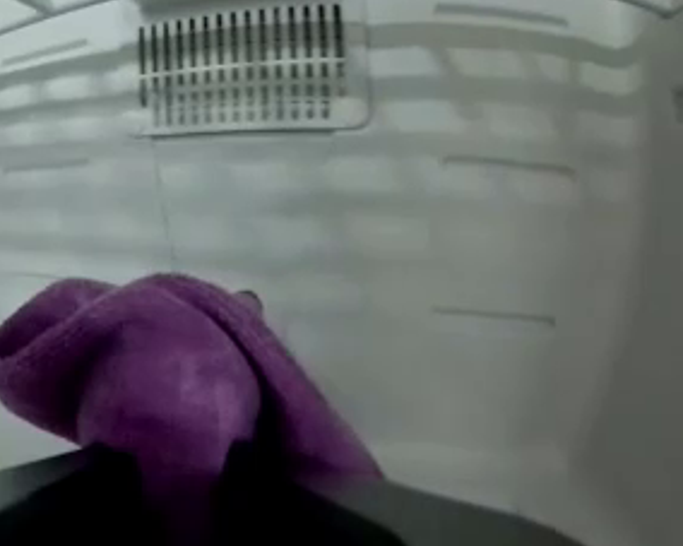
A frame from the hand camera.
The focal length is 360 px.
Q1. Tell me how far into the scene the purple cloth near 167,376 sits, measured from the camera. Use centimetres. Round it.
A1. 8 centimeters

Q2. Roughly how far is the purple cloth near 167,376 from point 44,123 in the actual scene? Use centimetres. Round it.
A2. 15 centimeters

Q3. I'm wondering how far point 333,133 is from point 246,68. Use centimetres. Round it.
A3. 4 centimeters

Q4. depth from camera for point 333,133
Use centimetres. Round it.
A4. 14 centimeters

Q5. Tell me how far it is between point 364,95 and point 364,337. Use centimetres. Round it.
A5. 10 centimeters

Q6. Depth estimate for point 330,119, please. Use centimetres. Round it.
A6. 14 centimeters

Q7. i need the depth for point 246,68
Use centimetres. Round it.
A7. 13 centimeters

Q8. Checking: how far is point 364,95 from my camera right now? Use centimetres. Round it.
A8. 14 centimeters

